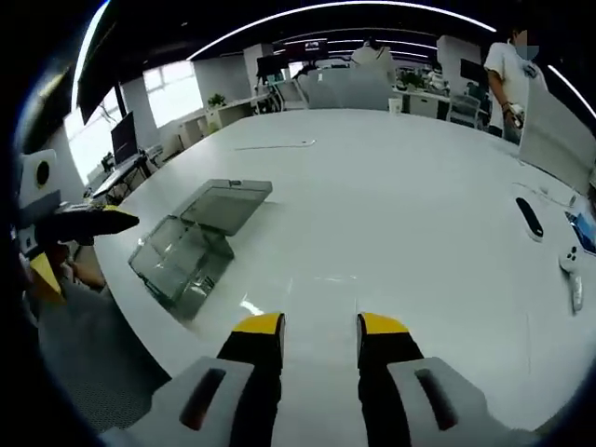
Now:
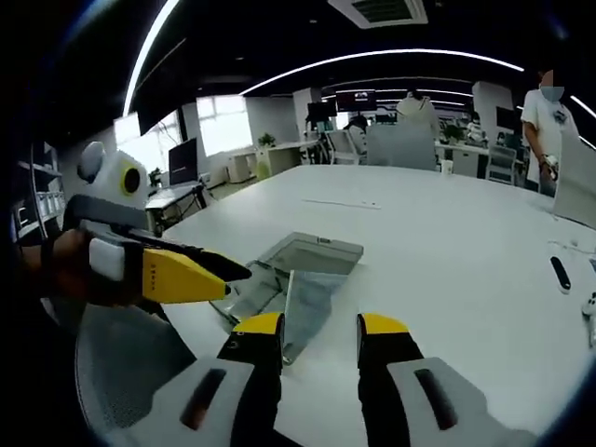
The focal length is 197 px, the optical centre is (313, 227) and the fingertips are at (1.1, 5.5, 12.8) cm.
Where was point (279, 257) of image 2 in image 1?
[192, 207]
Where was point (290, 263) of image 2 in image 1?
[203, 211]
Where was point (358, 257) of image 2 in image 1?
[265, 194]
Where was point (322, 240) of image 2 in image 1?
[234, 183]
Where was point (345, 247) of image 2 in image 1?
[254, 185]
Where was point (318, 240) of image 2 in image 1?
[230, 183]
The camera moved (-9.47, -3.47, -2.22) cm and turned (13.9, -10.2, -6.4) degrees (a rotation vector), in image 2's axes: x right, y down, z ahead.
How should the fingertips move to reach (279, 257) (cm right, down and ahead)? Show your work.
In image 1: (192, 207)
Lens distortion: too large to triangulate
Depth by eye ≈ 36.9 cm
Right of the camera = (x - centre x) × depth / focal length = (279 - 313) × 36.9 / 197 = -6.4 cm
Down from the camera = (y - centre y) × depth / focal length = (257 - 227) × 36.9 / 197 = 5.6 cm
Offset = (right, down, depth) - fingertips = (-6.4, 5.6, 36.9) - (1.1, 5.5, 12.8) = (-7.5, 0.1, 24.1) cm
Between the fingers? no
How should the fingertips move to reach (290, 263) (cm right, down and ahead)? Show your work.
In image 1: (203, 211)
Lens distortion: too large to triangulate
Depth by eye ≈ 35.5 cm
Right of the camera ≈ -4.4 cm
Down from the camera ≈ 6.4 cm
Offset = (right, down, depth) - fingertips = (-4.4, 6.4, 35.5) - (1.1, 5.5, 12.8) = (-5.5, 0.9, 22.7) cm
Between the fingers? no
